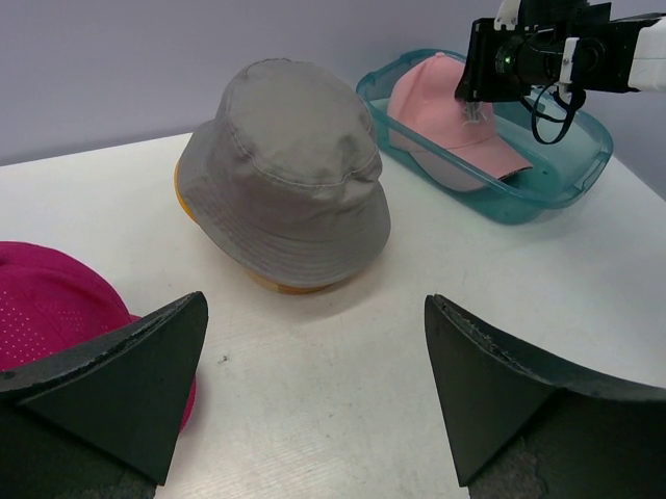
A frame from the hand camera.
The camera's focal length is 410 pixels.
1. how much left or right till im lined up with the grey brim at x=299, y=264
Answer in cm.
Left 3.0cm
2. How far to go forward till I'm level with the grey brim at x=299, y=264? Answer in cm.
Approx. 17.6cm
